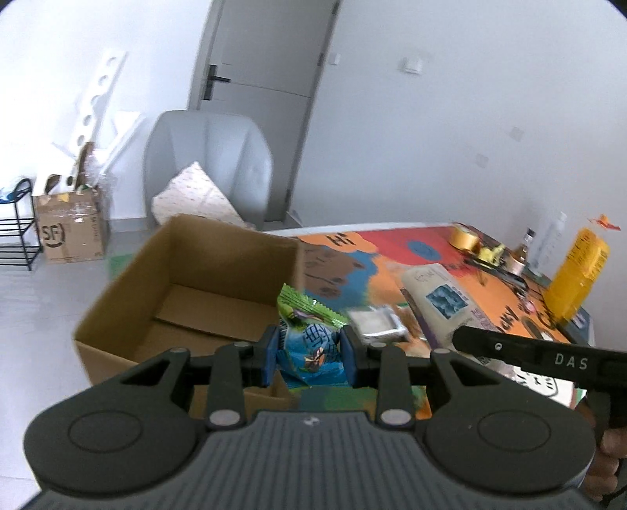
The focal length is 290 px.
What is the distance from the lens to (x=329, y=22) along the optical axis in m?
1.533

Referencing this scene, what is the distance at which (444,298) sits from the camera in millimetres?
220

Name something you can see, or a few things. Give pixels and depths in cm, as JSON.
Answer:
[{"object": "dotted cushion", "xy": [192, 200], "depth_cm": 88.8}, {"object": "grey chair", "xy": [208, 157], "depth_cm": 94.9}, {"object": "open cardboard box", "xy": [129, 302], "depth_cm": 22.2}]

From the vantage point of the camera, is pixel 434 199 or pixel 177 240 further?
pixel 434 199

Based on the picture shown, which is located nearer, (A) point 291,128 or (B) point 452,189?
(B) point 452,189

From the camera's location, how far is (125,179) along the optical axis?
1.450 m

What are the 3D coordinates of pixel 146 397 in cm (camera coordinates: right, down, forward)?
(-4.2, 3.4, 6.0)

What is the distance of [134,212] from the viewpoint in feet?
5.212

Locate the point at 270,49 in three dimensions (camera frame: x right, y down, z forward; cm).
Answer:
(-25.5, -135.7, 148.7)

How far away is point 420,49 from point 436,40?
0.355ft

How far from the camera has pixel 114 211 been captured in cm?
150.2

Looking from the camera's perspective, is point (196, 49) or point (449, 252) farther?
point (196, 49)

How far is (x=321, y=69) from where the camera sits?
1726 millimetres

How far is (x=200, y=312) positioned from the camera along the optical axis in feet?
1.039

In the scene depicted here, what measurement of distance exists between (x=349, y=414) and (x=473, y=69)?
54.91 inches

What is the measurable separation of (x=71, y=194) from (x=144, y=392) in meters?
1.579

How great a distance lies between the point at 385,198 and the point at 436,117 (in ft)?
1.645

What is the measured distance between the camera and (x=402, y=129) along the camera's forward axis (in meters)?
1.297
